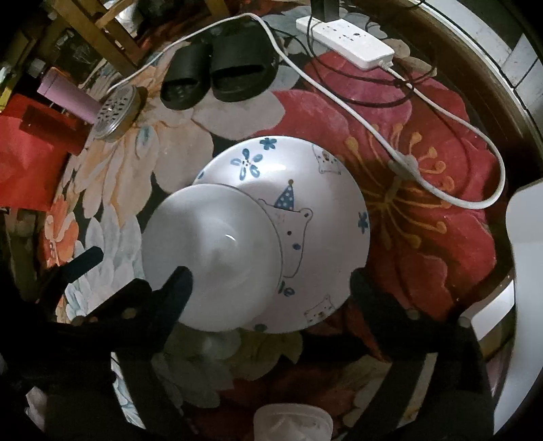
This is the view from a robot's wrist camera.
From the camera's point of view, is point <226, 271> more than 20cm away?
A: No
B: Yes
A: No

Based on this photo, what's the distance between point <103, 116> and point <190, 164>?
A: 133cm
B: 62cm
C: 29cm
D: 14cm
C: 29cm

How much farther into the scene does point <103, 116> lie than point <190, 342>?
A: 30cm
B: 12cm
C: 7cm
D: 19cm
C: 7cm

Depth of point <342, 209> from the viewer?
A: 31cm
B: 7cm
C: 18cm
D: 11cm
C: 18cm

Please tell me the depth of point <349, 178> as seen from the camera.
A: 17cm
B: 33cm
A: 17cm

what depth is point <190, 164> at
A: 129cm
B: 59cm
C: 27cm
C: 27cm

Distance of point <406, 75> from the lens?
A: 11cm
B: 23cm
B: 23cm

